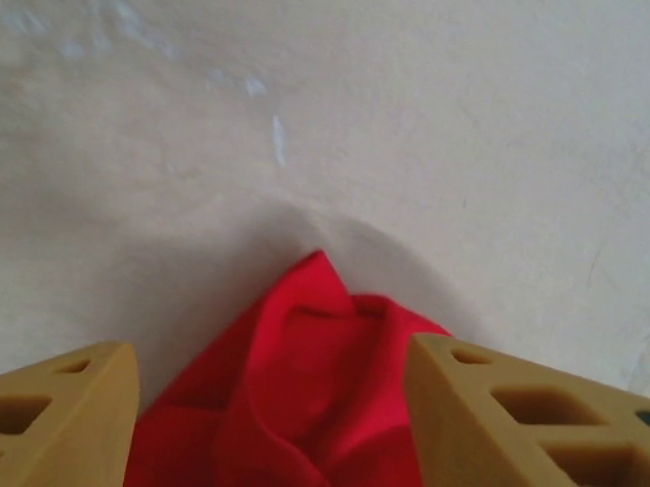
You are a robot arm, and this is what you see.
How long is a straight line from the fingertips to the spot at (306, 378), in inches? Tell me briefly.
It's 1.9 inches.
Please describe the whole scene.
A folded piece of bright red cloth lies on a pale, off-white surface with some whitish marks on it. Two tan gripper fingers with holes in them reach in from the lower left and lower right corners.
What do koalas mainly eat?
Koalas mainly eat eucalyptus leaves.
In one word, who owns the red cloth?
Unknown
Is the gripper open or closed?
The gripper is open, with a wide gap between its two fingers.
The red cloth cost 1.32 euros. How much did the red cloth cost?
1.32 euros
